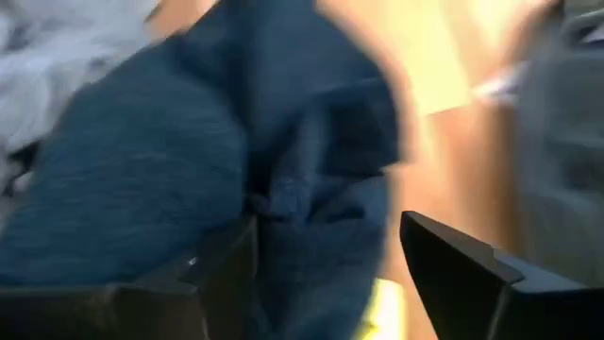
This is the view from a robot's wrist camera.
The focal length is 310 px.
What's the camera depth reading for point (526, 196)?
Roughly 7.7 in
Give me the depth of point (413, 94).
Roughly 8.3 in
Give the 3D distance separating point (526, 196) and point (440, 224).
Roughly 5.6 in
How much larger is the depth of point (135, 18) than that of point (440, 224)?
Roughly 4.0 in
